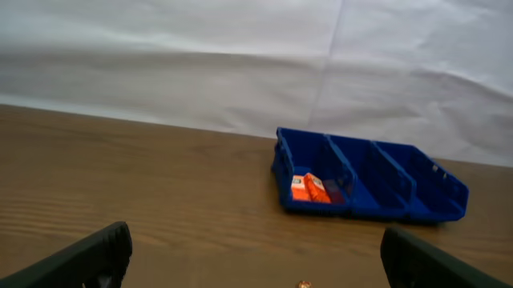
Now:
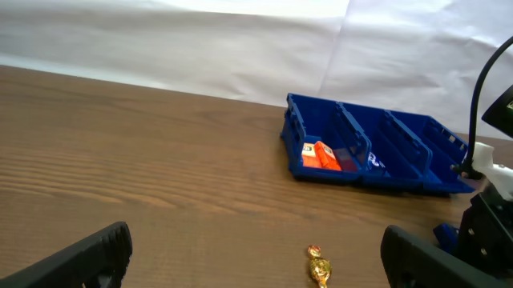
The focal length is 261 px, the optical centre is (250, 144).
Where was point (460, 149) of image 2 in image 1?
[443, 178]
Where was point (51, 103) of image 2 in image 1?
[48, 141]
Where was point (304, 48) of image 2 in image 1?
[291, 84]
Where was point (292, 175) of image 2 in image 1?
[283, 208]
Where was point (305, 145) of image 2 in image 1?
[295, 177]
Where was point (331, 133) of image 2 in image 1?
[320, 164]
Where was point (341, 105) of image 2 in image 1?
[329, 137]
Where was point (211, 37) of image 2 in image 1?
[203, 75]
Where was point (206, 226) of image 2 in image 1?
[198, 264]
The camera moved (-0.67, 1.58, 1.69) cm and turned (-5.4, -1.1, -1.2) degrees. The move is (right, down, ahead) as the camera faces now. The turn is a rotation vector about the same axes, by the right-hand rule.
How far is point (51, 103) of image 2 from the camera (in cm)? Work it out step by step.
In image 1: (48, 141)
Lens distortion: small
Without the rotation = (48, 141) rotated by (5.4, 1.1, 1.2) degrees = (55, 112)
Shift in y = 112 − 103 = 9 px, too small to triangulate
Depth ≈ 46.5 cm
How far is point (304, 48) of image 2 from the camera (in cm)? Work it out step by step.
In image 1: (291, 84)
Lens distortion: small
Without the rotation = (291, 84) rotated by (5.4, 1.1, 1.2) degrees = (299, 58)
Shift in y = 58 − 48 = 10 px
Pixels from centre = 58 − 144 = -86 px
Depth = (focal length × move down − pixels from centre × move ahead) ÷ shift = (261 × 1.58 − (-86) × 1.69) ÷ 10 = (412.38 − (-145.34)) ÷ 10 = 557.72 ÷ 10 = 55.8 cm
